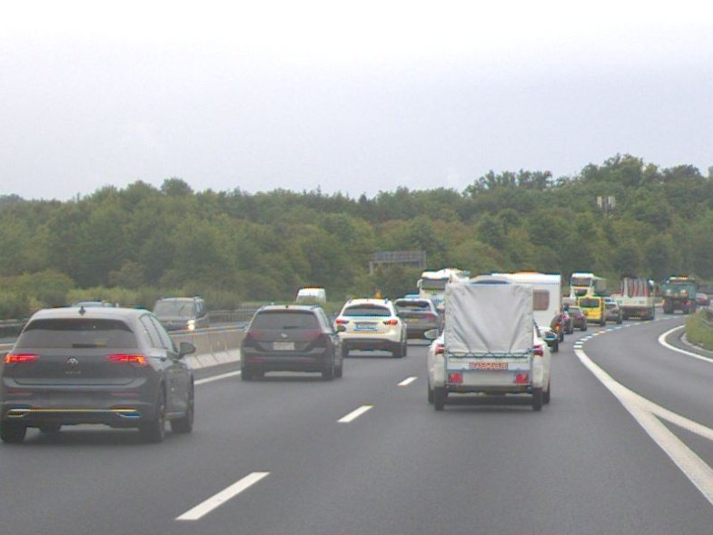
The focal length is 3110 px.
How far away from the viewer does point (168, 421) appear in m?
32.5

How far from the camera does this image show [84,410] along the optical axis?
1271 inches

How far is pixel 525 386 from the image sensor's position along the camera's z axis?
43732mm

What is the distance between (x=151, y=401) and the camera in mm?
32253

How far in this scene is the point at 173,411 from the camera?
32.5 m

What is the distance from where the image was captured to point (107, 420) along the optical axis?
1269 inches

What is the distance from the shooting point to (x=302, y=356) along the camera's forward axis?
59.1 meters

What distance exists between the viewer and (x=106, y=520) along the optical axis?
848 inches

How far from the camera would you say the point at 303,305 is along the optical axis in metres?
59.6
